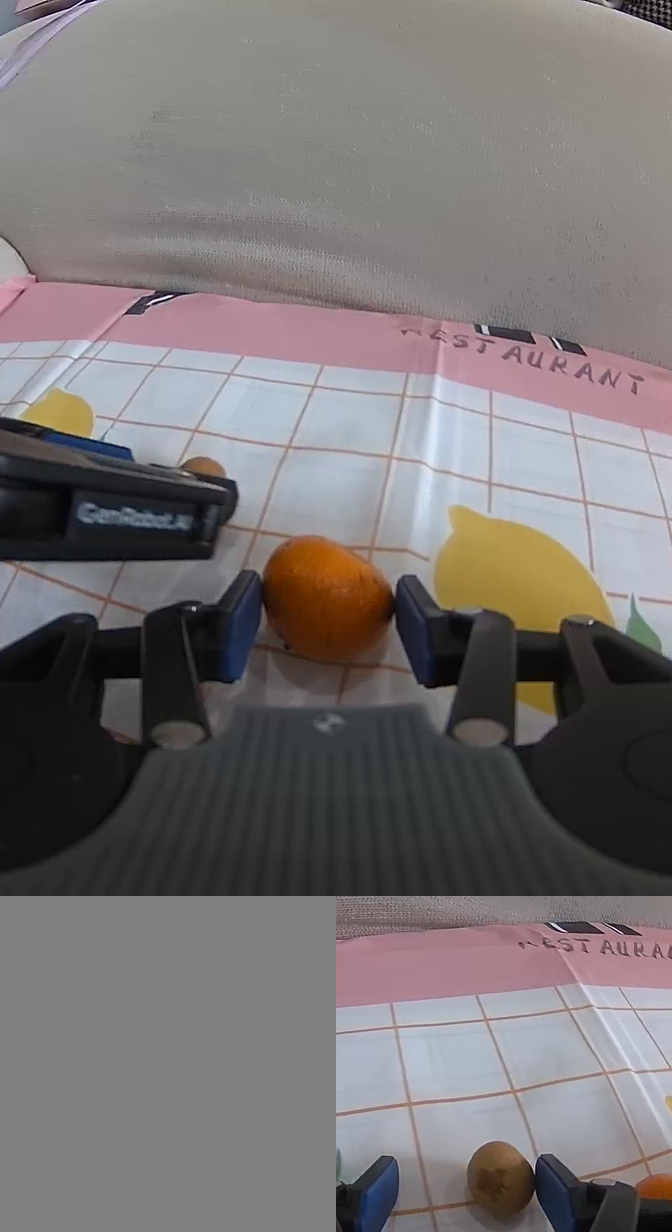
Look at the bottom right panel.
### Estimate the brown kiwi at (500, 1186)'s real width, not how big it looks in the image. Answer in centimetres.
Just about 2.8 centimetres.

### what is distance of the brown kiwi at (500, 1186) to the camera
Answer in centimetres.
The depth is 15.0 centimetres.

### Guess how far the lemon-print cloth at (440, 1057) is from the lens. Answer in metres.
About 0.218 metres from the camera.

